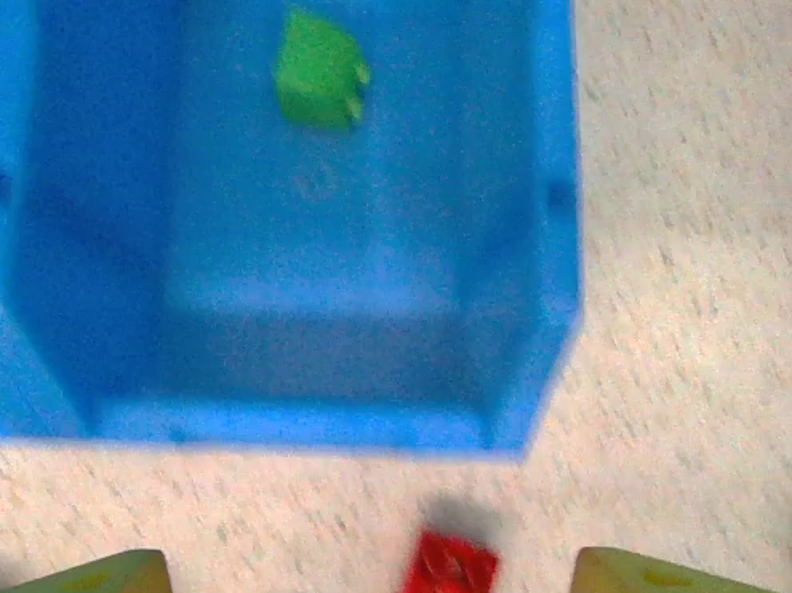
From which side should air be blown at the rectangular blue plastic three-compartment tray at 100,245 to move it away from the photo's middle, right or left?
right
Would turning the camera to the left make the rectangular blue plastic three-compartment tray at 100,245 drift toward the edge of the frame?
no
